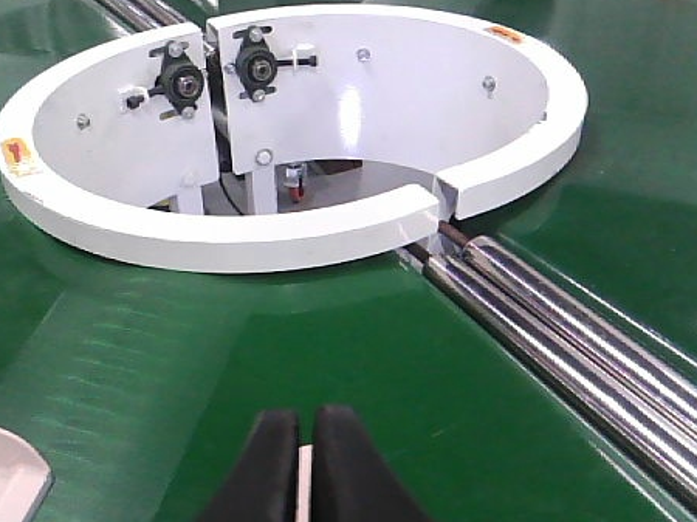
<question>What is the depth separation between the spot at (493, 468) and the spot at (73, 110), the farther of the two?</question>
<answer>By about 43.9cm.</answer>
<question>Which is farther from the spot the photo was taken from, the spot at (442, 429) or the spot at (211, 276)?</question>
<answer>I'd go with the spot at (211, 276).</answer>
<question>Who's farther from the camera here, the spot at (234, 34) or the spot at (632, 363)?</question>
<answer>The more distant is the spot at (234, 34).</answer>
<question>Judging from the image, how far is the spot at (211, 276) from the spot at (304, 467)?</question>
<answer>Around 40.2cm, point to point.</answer>
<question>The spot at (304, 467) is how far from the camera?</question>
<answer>The spot at (304, 467) sits about 24.6cm away.</answer>
